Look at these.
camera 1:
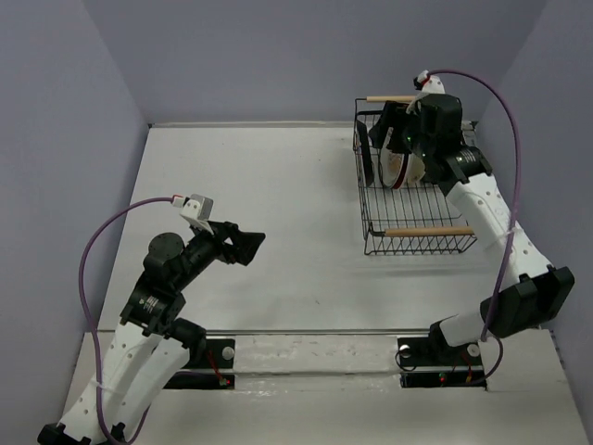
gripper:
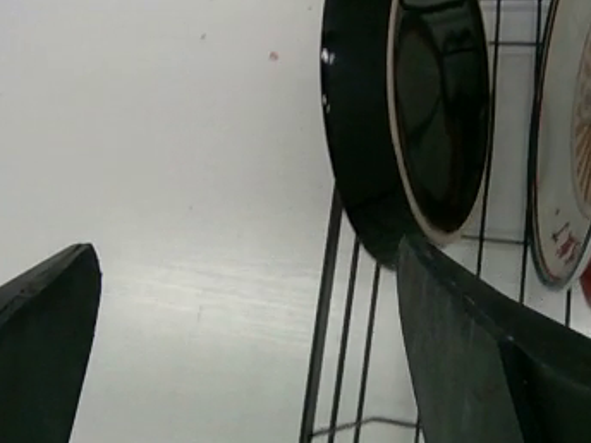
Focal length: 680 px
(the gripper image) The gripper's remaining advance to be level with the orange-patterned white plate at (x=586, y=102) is 6.9 inches.
